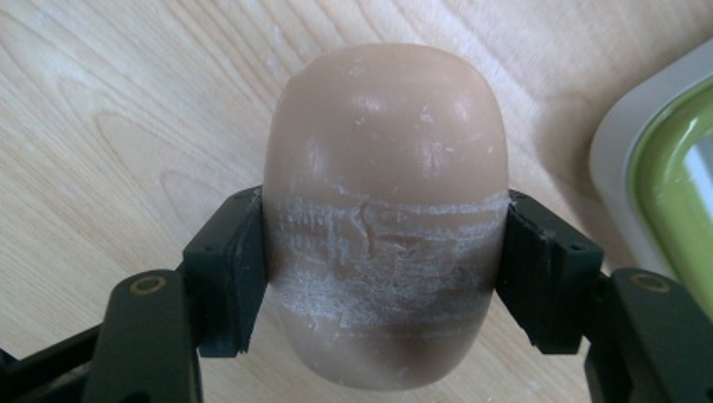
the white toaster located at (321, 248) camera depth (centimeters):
Not found.
lens-to-beige oval soap bar located at (385, 210) distance (centimeters):
7
distance from camera to the point at (27, 205) (centimeters):
14
